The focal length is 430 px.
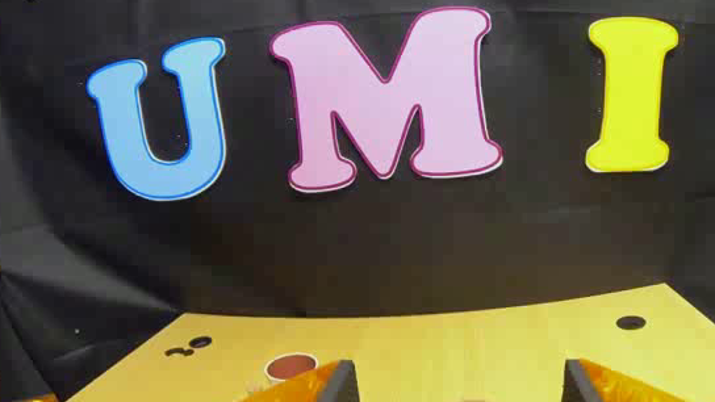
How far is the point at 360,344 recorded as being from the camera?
0.733 m

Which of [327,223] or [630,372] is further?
[327,223]

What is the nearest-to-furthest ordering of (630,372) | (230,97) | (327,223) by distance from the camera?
(630,372), (230,97), (327,223)

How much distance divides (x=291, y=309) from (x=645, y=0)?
981mm

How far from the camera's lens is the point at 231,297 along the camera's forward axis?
0.884m

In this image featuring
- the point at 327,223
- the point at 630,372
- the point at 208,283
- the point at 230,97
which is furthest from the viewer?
the point at 208,283

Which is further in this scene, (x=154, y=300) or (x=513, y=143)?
(x=154, y=300)

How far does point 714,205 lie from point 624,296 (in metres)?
0.284

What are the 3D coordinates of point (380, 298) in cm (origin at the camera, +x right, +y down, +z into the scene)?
(4.0, 22.0, 81.6)

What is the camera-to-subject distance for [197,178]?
74.0cm

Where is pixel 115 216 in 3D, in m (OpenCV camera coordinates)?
(-0.533, 0.042, 0.806)

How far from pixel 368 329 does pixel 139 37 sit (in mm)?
767

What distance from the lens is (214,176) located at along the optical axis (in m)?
0.736

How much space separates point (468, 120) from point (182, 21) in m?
0.547

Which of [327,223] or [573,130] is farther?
[327,223]

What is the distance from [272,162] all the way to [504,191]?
1.318ft

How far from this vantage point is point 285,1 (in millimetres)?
621

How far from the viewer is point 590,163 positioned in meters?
0.640

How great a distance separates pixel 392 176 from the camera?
700mm

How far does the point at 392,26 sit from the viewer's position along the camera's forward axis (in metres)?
0.616

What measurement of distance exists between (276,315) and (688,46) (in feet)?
3.413

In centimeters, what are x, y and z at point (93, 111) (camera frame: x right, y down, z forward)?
(-54.0, -18.8, 70.6)

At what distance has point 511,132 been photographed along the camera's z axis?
25.48 inches
